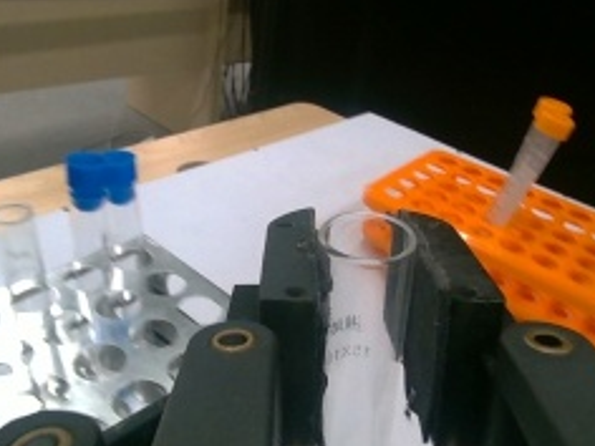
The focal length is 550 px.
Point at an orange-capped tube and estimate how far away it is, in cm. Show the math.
Position in the image: (535, 147)
Opposite edges: (511, 220), (561, 101)
Apparent size = √((561 − 511)² + (220 − 101)²) = 129 px
Actual size ≈ 8.2 cm
Depth = focal length × actual size ÷ apparent size = 550 × 8.2 ÷ 129 = 35.0 cm
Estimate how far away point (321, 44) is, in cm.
147.5
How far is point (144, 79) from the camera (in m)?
1.732
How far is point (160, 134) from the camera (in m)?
2.023
